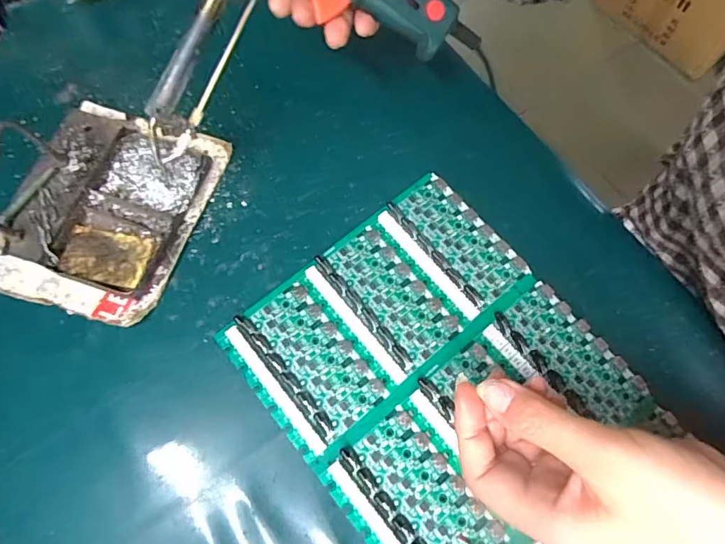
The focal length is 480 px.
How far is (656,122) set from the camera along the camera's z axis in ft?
4.046

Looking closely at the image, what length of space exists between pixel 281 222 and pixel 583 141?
122.4 centimetres

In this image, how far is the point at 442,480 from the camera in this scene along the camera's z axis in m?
0.280

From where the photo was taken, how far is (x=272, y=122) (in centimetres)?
37.4

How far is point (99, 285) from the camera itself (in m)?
0.327

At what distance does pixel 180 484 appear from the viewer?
29.2 cm

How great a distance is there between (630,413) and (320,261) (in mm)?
220

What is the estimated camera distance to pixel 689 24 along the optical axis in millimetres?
1113

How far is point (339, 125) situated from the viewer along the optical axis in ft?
1.209

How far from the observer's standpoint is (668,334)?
298 mm

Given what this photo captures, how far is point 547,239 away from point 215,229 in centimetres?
23.4

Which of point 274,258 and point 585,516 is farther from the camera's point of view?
point 274,258

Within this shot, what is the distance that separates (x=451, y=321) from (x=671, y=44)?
4.165ft

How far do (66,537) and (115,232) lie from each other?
7.25 inches

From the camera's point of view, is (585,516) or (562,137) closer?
(585,516)

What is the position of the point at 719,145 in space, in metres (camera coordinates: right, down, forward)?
(0.173, -0.062, 0.217)

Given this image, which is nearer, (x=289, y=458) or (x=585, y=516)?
(x=585, y=516)

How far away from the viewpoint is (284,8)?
0.302 meters

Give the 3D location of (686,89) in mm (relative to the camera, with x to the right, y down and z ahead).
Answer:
(854, -481, 1186)

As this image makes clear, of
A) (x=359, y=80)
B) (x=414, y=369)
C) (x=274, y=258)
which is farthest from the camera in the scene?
(x=359, y=80)

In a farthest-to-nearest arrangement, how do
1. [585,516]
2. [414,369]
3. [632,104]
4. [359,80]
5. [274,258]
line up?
[632,104], [359,80], [274,258], [414,369], [585,516]

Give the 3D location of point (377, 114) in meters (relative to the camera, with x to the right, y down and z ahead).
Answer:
(0.012, -0.122, 0.370)

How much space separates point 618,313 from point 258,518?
0.257m
